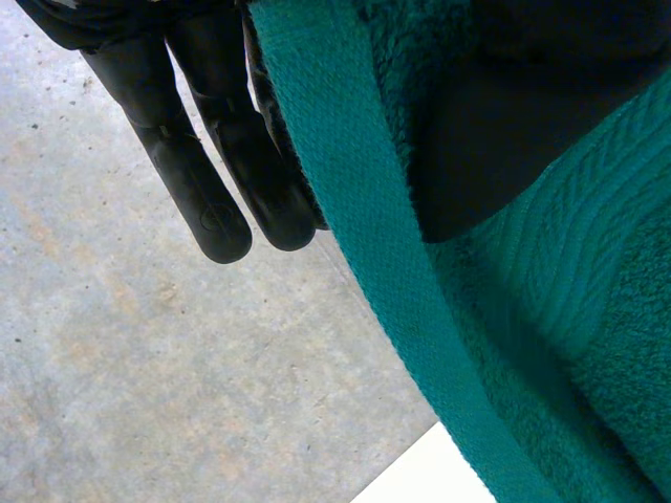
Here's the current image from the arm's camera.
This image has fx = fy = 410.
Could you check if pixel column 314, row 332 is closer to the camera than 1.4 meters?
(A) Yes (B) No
A

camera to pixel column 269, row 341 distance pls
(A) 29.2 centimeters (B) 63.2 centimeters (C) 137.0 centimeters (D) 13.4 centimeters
B

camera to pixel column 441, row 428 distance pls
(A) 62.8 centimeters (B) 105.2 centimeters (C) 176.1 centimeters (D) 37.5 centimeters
A

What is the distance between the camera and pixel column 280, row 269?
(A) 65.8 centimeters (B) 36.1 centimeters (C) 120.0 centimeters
A

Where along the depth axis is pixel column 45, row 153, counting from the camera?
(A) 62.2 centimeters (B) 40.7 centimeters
A

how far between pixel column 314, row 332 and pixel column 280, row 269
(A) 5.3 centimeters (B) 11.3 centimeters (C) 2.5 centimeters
B

